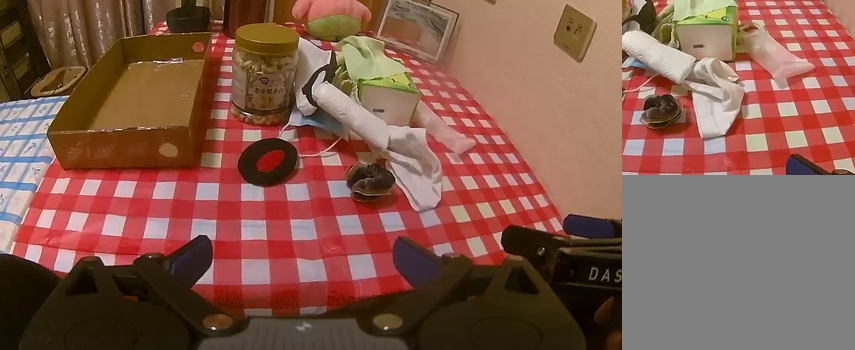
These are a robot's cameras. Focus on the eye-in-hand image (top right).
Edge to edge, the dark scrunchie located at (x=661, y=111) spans 5.4 cm.
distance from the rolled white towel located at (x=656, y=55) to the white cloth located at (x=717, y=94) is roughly 10.5 cm
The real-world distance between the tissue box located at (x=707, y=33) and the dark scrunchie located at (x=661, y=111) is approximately 15.9 cm.
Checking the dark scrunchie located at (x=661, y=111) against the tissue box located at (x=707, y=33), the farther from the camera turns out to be the tissue box.
